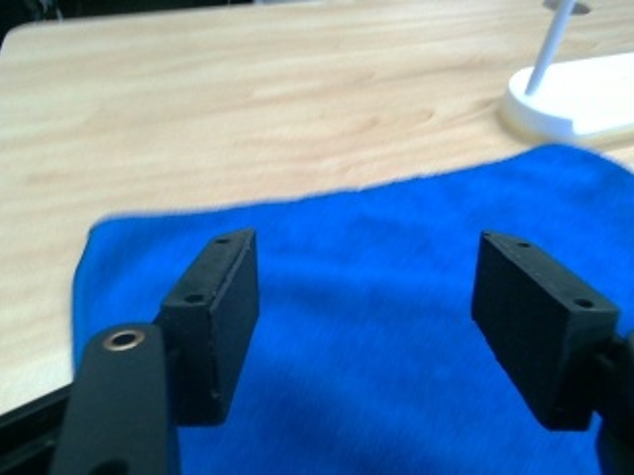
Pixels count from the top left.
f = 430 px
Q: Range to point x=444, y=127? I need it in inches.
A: 11.5 in.
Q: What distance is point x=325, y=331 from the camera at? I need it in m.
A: 0.181 m.
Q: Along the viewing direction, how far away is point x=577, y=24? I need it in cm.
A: 42.6 cm.
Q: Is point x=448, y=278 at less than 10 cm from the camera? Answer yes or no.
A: No.
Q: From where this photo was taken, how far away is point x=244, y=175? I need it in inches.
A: 10.0 in.
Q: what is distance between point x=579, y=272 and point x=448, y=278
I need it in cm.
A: 6.5 cm.
